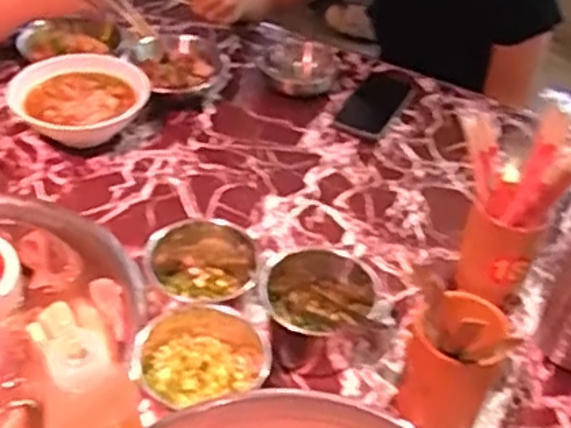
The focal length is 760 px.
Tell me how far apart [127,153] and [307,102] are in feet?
0.967

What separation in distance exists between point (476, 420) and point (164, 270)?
36.6 cm

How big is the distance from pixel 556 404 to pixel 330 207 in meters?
0.362

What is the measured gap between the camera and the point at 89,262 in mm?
858

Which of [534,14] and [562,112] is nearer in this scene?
[562,112]

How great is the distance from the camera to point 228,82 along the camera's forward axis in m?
1.178

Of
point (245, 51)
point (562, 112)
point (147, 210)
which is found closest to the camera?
point (562, 112)

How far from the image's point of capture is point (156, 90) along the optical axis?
1064 millimetres

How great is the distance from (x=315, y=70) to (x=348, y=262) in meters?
0.482

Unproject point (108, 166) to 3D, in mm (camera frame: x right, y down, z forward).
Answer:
(-234, -62, 1003)

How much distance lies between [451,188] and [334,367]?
0.353m

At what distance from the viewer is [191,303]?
2.453 feet

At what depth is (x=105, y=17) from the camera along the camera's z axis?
1185 mm

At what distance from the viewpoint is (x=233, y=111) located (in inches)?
44.14

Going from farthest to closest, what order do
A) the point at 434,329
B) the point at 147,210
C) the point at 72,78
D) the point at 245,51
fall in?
the point at 245,51 > the point at 72,78 > the point at 147,210 > the point at 434,329

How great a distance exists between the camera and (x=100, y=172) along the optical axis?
0.997 metres

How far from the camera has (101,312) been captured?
81.2 cm

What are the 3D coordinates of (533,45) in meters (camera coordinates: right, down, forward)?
(0.396, -0.269, 1.208)

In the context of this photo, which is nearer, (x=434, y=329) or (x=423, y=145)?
(x=434, y=329)

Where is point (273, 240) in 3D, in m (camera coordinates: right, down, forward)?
(-0.015, 0.032, 0.926)

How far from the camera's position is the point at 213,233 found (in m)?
0.818

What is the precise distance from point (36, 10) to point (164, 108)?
235 mm

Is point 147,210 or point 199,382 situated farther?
point 147,210
